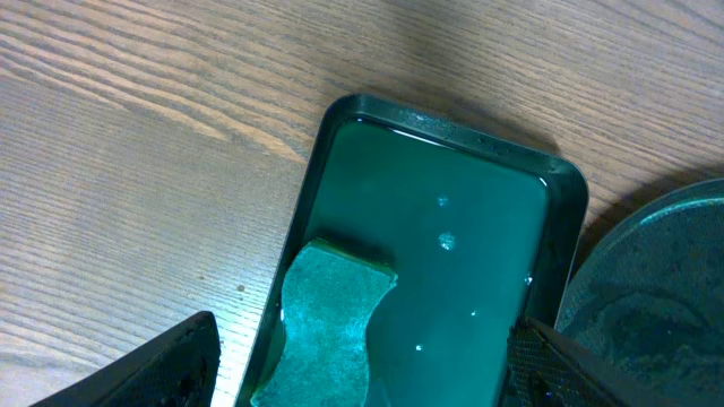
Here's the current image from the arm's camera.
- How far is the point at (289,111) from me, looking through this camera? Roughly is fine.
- It's about 28 centimeters away.
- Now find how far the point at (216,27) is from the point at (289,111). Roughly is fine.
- 9 centimeters
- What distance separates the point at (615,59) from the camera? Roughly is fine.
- Roughly 30 centimeters.
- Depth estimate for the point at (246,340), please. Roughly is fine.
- 27 centimeters or so.
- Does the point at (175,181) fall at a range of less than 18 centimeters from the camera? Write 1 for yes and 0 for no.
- 0
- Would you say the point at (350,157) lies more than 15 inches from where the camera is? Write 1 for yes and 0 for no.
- 0
